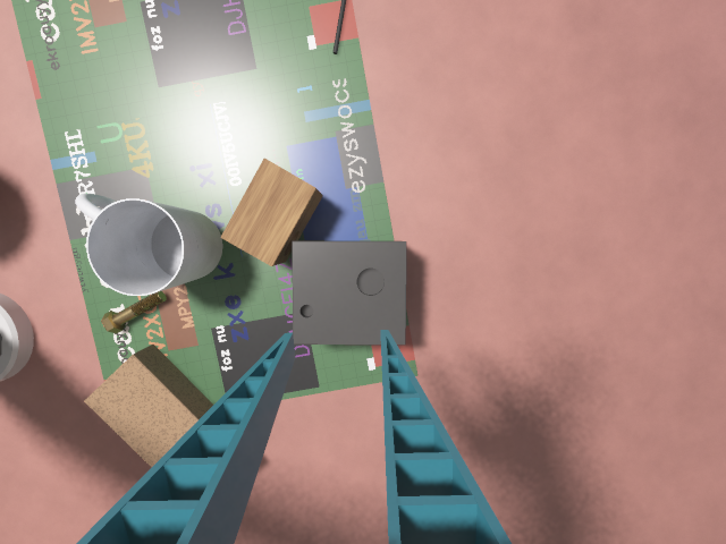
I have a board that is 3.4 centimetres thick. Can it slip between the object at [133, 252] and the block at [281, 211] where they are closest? no
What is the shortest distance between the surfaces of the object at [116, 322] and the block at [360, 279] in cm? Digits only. 12.8
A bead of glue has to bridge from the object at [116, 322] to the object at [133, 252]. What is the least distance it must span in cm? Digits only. 1.5
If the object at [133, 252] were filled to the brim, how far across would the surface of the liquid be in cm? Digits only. 6.8
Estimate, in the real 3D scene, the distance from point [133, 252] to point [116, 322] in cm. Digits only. 7.5
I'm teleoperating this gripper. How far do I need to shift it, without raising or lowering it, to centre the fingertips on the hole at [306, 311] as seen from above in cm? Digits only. 3.7
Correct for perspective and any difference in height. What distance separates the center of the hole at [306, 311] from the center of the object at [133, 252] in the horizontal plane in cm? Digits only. 13.0
